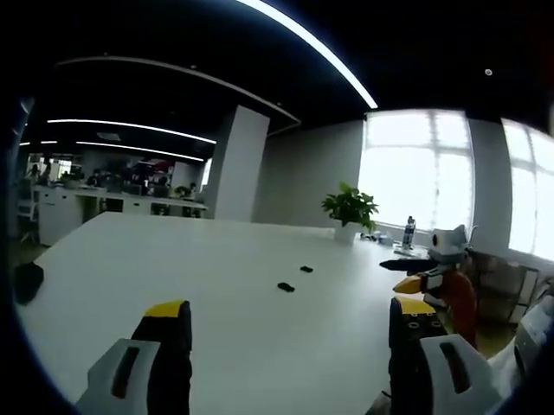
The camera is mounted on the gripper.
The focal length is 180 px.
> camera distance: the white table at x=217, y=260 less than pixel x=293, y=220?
Yes.
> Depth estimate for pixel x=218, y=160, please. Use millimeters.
Around 2814 mm.
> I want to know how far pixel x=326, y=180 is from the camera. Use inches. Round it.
Around 118 in.
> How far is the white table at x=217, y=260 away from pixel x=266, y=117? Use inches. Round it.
Around 132 in.
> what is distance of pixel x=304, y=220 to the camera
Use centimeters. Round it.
Around 326 cm.
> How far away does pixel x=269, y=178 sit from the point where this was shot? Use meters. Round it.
Around 4.09 m.
